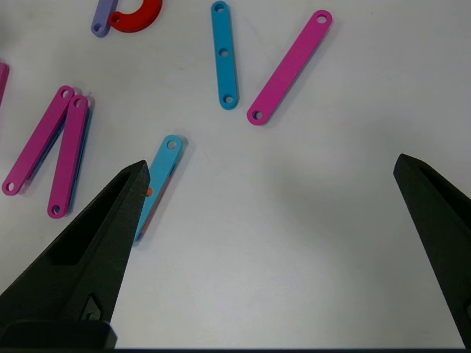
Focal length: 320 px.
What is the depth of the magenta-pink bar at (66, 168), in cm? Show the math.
True size ≈ 12.8 cm
Endpoints: (56, 218), (81, 95)
Size in pixels = √((81 - 56)² + (218 - 95)²) = 126 px
Depth = focal length · true size / size in pixels = 320 · 12.8 / 126 = 32.5 cm
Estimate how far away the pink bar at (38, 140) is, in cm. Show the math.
True size ≈ 12.9 cm
Endpoints: (7, 194), (70, 87)
Size in pixels = √((70 - 7)² + (194 - 87)²) = 124 px
Depth = focal length · true size / size in pixels = 320 · 12.9 / 124 = 33.3 cm
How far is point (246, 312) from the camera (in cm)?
28.1
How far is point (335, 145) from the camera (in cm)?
29.4
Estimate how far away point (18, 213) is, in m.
0.334
